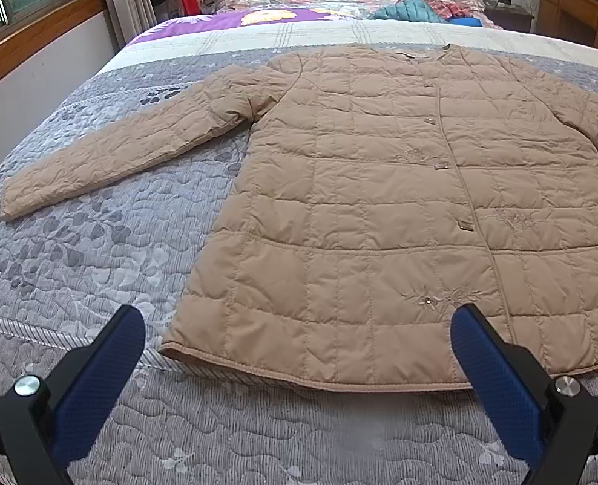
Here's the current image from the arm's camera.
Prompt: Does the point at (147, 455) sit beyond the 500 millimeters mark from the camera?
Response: no

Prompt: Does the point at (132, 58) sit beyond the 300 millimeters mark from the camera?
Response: yes

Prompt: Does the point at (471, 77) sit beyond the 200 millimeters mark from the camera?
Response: yes

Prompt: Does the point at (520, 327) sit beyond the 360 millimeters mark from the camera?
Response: no

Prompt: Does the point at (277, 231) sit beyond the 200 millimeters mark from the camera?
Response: yes

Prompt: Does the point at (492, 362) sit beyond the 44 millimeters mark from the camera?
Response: yes

